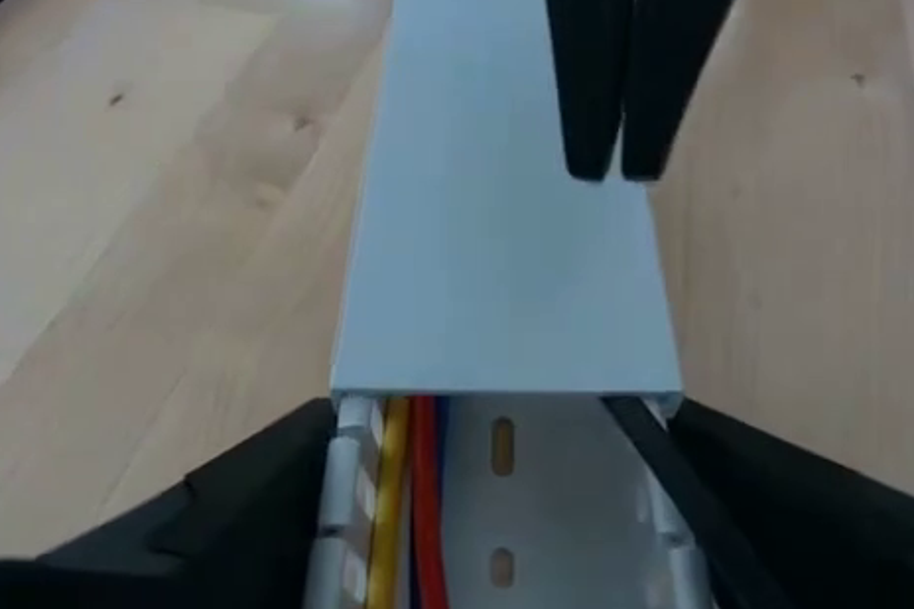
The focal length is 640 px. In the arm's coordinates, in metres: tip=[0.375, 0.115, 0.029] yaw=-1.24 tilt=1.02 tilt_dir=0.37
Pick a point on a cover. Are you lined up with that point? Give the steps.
Cover: at (503, 211)
Going straight down, the gripper lands at: (509, 426)
Offset right in the picture ≈ 0.001 m
Offset up in the picture ≈ 0.027 m
Picture right, in the arm's axes = (cos(yaw), sin(yaw)) = (cos(-1.24), sin(-1.24)) = (0.325, -0.946)
Picture up, in the arm's axes = (-sin(yaw), cos(yaw)) = (0.946, 0.325)
Move = offset right × picture right + offset up × picture up = 0.001 × (0.325, -0.946) + 0.027 × (0.946, 0.325) = (0.026, 0.008) m
Target = tip + move = (0.375, 0.115) + (0.026, 0.008) = (0.401, 0.123) m
Distance to move = √(0.026² + 0.008²) = 0.027 m
Lined up (within 0.02 m)? 0.027 ≥ 0.02, so no
